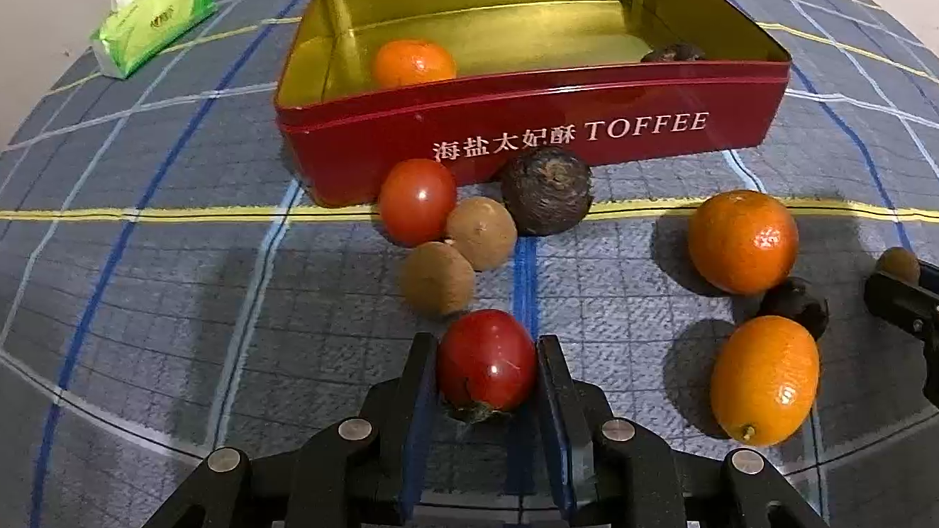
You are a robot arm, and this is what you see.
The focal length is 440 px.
Q: Imagine someone sliding the green tissue pack over to the red tomato at 420,193. Right or left, in the image?
a) right
b) left
A: a
Q: Find the green tissue pack in the image. Is the dark fruit at 546,186 to the right or left of it?
a) left
b) right
A: b
Q: Is the width of the dark fruit at 546,186 greater than 70 mm?
a) Yes
b) No
A: b
Q: The dark fruit at 546,186 is fixed. To meet it, should the green tissue pack go farther from the camera or closer to the camera? Pick one of those two.
a) closer
b) farther
A: a
Q: Picture-wise, does getting the green tissue pack to the dark fruit at 546,186 require moving it down or up?
a) down
b) up
A: a
Q: Moving the red tomato at 420,193 so it sits at the green tissue pack: farther from the camera, or closer to the camera?
a) farther
b) closer
A: a
